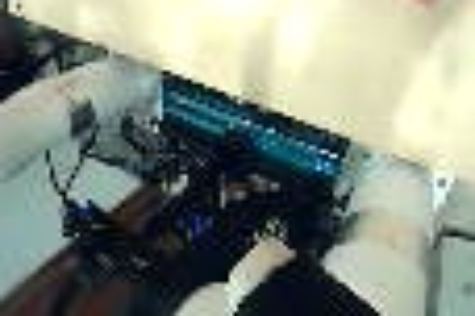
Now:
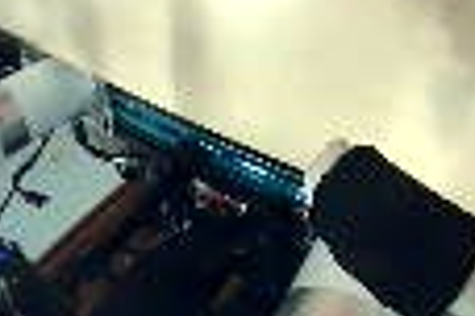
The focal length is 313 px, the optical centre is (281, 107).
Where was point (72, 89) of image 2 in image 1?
[133, 85]
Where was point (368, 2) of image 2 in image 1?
[397, 17]
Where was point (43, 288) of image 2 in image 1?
[129, 235]
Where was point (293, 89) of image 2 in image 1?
[344, 75]
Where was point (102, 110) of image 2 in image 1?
[153, 107]
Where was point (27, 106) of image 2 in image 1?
[92, 94]
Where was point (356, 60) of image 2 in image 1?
[388, 53]
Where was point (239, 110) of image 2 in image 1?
[300, 93]
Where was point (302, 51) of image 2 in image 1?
[352, 49]
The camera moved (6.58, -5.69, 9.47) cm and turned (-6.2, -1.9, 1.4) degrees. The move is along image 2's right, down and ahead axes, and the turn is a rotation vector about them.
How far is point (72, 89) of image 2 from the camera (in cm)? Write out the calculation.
Match in image 1: (133, 85)
Lens distortion: too large to triangulate
Depth by eye ≈ 38.4 cm
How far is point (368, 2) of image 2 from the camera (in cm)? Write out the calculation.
Match in image 1: (397, 17)
Lens distortion: too large to triangulate
Depth by eye ≈ 16.5 cm
